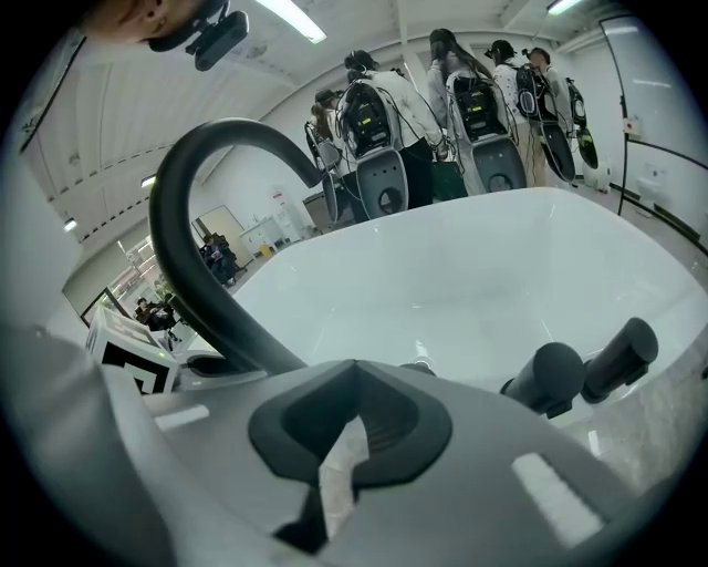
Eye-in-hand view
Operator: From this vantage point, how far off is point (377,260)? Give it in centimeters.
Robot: Its depth is about 76.3 cm.
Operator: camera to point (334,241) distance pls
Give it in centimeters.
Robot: Somewhere near 79.4 cm.
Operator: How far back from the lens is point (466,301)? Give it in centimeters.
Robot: Maybe 70.3 cm.
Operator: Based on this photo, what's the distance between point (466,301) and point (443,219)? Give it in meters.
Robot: My estimate is 0.393 m.
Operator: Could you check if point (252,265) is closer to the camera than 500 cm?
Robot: Yes.
